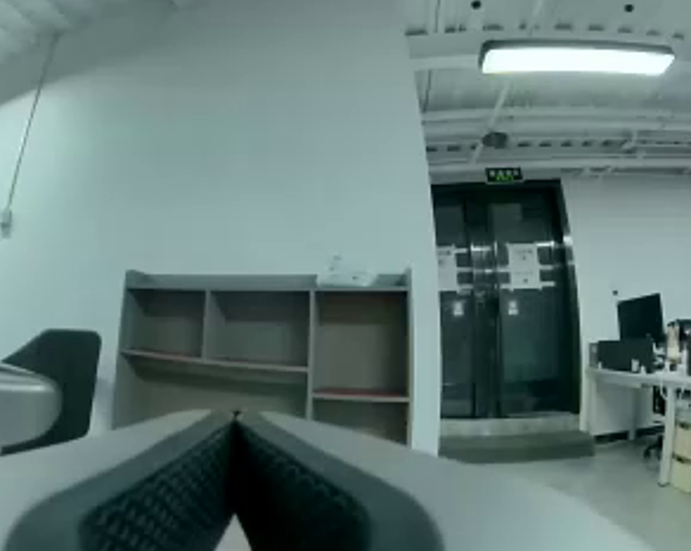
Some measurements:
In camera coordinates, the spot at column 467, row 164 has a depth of 3.38 metres.
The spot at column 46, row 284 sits 1.19 metres from the camera.
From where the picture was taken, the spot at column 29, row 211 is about 1.27 metres away.
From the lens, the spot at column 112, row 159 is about 1.25 metres away.
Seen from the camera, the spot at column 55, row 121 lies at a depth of 1.34 metres.
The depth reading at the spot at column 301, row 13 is 1.26 metres.
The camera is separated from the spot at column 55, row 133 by 1.33 metres.
